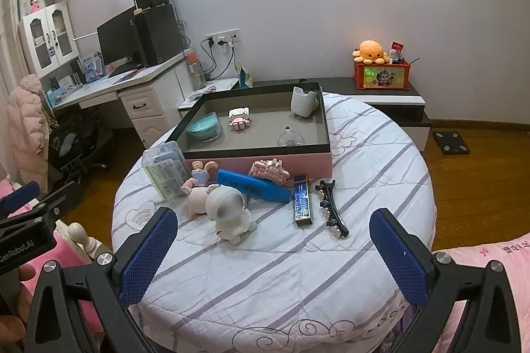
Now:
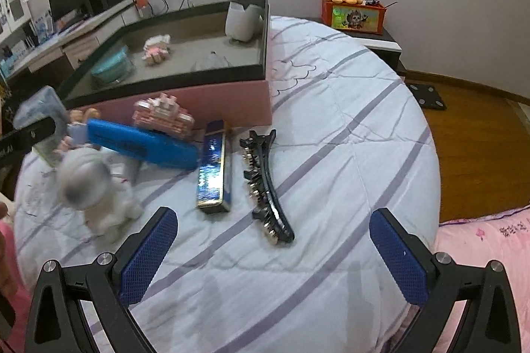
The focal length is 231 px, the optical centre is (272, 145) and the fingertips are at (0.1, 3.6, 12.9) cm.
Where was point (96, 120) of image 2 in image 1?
[223, 170]
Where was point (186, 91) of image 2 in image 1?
[284, 157]
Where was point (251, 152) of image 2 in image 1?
[323, 192]
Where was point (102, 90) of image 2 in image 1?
[216, 149]
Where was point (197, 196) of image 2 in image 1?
[295, 215]
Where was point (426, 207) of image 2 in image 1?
[422, 221]
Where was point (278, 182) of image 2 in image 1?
[338, 208]
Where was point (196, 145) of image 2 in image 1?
[289, 189]
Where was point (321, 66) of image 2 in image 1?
[359, 138]
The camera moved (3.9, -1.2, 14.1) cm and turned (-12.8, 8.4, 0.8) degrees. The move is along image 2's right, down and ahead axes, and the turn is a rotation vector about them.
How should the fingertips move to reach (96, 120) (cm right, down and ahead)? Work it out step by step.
Same point in image 1: (223, 170)
Lens distortion: too large to triangulate
Depth by eye ≈ 15.2 cm
Right of the camera ≈ -14.8 cm
Down from the camera ≈ -2.1 cm
Offset = (right, down, depth) - fingertips = (-14.8, -2.1, 15.2) - (0.1, 3.6, 12.9) = (-14.9, -5.7, 2.3) cm
Between the fingers? no
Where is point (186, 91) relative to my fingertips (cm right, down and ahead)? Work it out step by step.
Same point in image 1: (284, 157)
Lens distortion: too large to triangulate
Depth by eye ≈ 17.5 cm
Right of the camera ≈ -7.0 cm
Down from the camera ≈ -4.3 cm
Offset = (right, down, depth) - fingertips = (-7.0, -4.3, 17.5) - (0.1, 3.6, 12.9) = (-7.1, -7.9, 4.6) cm
Between the fingers? no
